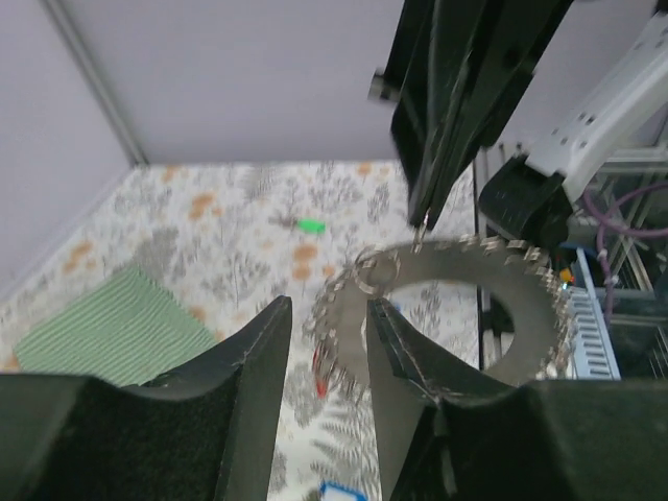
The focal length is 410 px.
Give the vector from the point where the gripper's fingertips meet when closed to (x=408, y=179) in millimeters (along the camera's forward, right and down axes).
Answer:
(52, 39, -57)

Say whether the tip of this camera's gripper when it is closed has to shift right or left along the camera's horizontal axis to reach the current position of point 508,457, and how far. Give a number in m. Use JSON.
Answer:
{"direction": "right", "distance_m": 0.021}

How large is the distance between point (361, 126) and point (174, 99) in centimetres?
37.9

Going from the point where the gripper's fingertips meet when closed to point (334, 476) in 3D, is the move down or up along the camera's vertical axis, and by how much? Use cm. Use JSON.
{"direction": "down", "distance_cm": 18.8}

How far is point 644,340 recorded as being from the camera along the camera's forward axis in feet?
3.335

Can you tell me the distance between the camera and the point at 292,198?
710 millimetres

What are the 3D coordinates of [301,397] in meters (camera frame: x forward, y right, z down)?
(0.441, -0.039, 0.154)

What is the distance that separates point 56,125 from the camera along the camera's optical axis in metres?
0.734

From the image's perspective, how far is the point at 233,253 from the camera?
0.631 meters

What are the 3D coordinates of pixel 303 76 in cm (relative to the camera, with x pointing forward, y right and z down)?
(72.5, -6.0, -32.2)

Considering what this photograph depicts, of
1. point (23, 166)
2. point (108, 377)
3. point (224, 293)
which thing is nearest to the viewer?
point (108, 377)

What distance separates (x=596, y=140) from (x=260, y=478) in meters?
0.435

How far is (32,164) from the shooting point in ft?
2.278

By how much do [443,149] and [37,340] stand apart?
23.63 inches

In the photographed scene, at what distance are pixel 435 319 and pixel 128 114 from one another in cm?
76.6

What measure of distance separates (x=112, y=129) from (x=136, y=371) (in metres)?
0.602

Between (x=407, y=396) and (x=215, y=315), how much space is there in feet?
1.653

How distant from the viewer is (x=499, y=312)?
0.473m

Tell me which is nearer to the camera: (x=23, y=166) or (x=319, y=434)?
(x=319, y=434)

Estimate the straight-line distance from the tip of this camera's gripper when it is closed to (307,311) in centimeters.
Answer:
38.2

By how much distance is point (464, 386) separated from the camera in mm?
70

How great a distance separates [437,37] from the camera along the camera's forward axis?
170 mm

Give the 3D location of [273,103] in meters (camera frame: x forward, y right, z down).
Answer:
(0.771, -0.120, -0.290)

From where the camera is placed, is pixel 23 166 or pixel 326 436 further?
pixel 23 166

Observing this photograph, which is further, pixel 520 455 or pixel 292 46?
pixel 292 46

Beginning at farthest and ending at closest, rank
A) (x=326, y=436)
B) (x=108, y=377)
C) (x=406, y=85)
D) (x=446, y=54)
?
1. (x=108, y=377)
2. (x=326, y=436)
3. (x=406, y=85)
4. (x=446, y=54)

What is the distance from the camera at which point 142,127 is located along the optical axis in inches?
34.26
